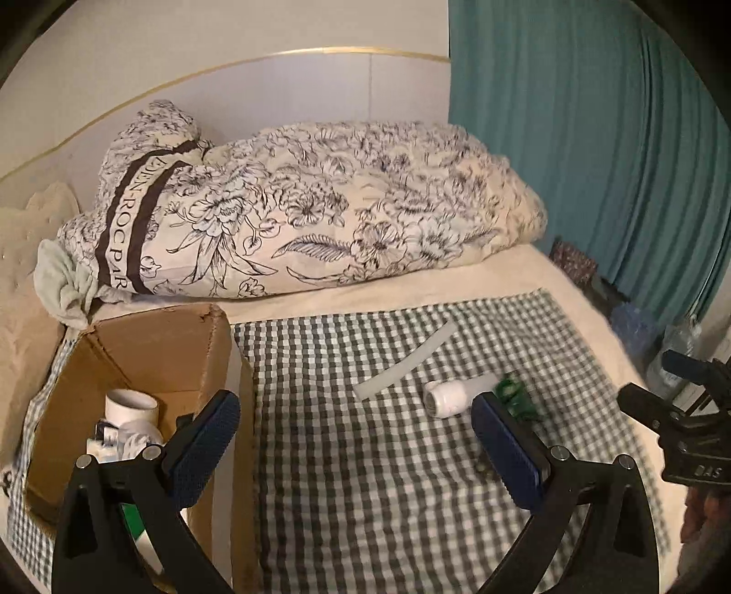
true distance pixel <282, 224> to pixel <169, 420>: 36 centimetres
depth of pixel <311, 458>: 29 centimetres
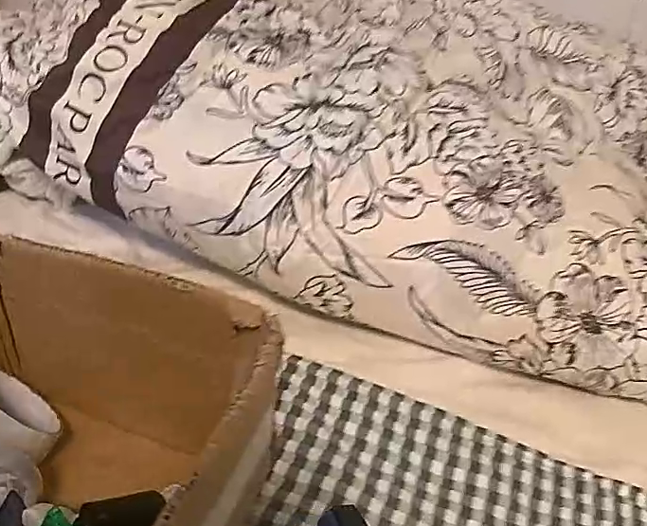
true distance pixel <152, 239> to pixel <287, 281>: 20 centimetres
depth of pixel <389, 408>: 46 centimetres
